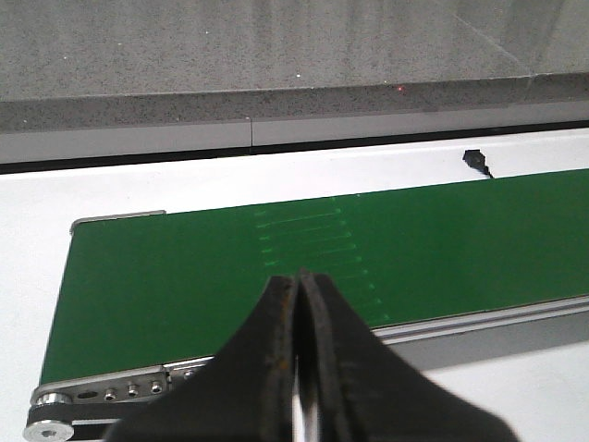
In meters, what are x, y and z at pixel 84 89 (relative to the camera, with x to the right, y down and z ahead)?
(-0.241, -0.152, 0.520)

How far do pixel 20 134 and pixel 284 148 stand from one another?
0.318 metres

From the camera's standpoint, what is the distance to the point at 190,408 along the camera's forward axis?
62 mm

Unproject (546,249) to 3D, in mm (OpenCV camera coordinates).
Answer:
(217, 24, 393)

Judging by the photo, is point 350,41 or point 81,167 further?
point 350,41

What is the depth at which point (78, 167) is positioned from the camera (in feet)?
1.859

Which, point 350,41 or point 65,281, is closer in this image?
point 65,281

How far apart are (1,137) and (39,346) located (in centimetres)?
27.7

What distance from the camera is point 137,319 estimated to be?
0.330 metres

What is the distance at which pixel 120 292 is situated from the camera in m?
0.347

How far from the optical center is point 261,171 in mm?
576

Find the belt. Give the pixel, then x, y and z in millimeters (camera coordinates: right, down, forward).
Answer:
[277,267], at (-14, 38, 370)

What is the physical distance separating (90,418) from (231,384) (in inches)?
10.38

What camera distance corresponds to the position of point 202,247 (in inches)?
15.12

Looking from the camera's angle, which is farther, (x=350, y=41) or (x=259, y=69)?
(x=350, y=41)

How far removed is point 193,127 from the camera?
56.7 cm

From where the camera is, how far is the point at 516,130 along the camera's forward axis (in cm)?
67.1
